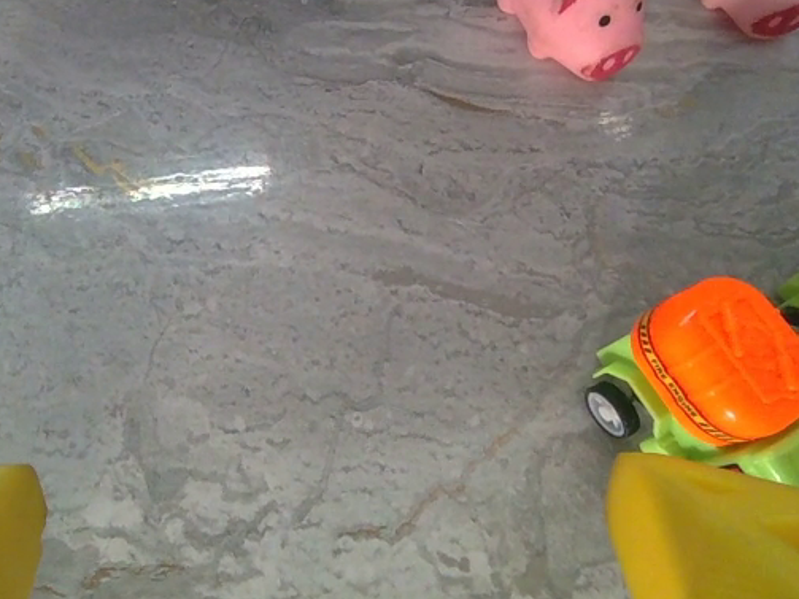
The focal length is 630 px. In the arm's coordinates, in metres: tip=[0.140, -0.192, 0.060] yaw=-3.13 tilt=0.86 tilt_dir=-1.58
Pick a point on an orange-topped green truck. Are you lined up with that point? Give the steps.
Orange-topped green truck: pixel (714, 363)
Spot straight below the gripper: (313, 508)
Gap right in the image ≈ 0.071 m
Gap up in the image ≈ 0.023 m
Image right, in the arm's axes = (cos(yaw), sin(yaw)) = (cos(-3.13), sin(-3.13)) = (-1.000, -0.012)
Image up, in the arm's axes = (-sin(yaw), cos(yaw)) = (0.012, -1.000)
Move = gap right · image right + gap up · image up = 0.071 · (-1.000, -0.012) + 0.023 · (0.012, -1.000) = (-0.071, -0.024) m
Goal = tip + move = (0.140, -0.192) + (-0.071, -0.024) = (0.069, -0.216) m
Distance to move = √((-0.071)² + (-0.024)²) = 0.075 m
Lined up (within 0.02 m)? 0.075 ≥ 0.02, so no
